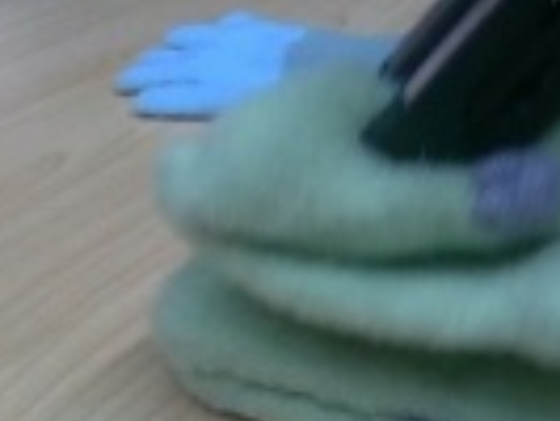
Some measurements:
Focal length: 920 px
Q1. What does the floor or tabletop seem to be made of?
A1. Wood or wood-look material

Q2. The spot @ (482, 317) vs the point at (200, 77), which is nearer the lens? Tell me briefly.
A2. The spot @ (482, 317) is the nearer one.

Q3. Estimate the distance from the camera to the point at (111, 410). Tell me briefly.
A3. Maybe 204 millimetres.

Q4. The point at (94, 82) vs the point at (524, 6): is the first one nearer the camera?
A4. no

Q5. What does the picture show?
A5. A blurry close-up of a folded, soft green cloth item with a dark gripper over it, and a bright blue glove-like object behind it on a wood-grain surface.

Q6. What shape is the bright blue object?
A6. Hand-like, with finger-shaped parts

